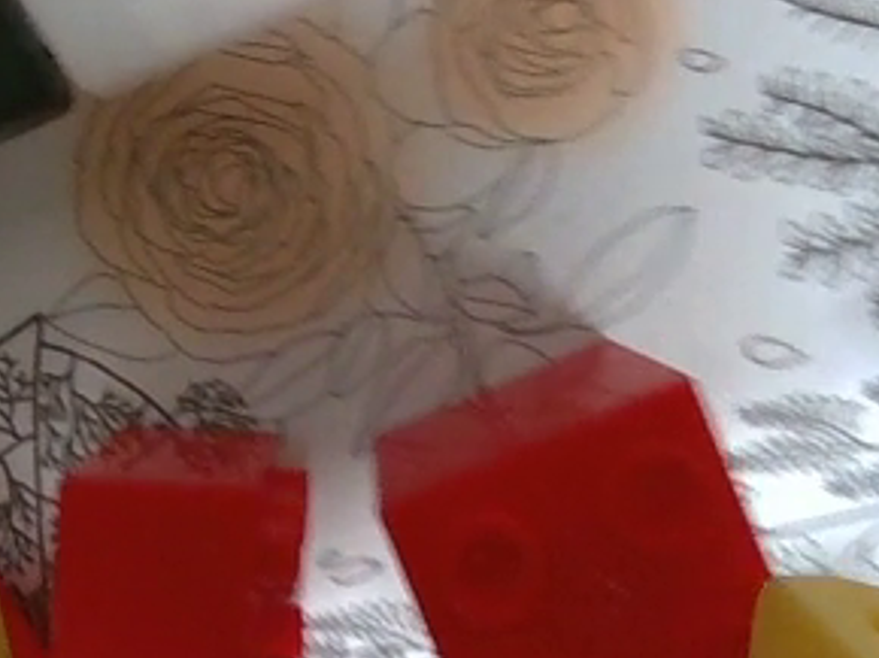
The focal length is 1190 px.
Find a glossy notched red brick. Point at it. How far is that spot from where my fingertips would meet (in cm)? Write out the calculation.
Where the fingertips would meet: at (384, 634), depth ≈ 9.4 cm
Glossy notched red brick: at (565, 517), depth ≈ 11.4 cm
Ahead = object depth - fingertip depth = 11.4 - 9.4 = 2.0 cm
Right of the fingertips ≈ 1.8 cm
Down from the fingertips ≈ -0.4 cm
Total distance = sqrt(ahead^2 + right^2 + down^2) = sqrt(2.0^2 + 1.8^2 + (-0.4)^2) = 2.7 cm
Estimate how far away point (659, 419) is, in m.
0.113
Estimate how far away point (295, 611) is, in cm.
12.2
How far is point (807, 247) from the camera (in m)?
0.145
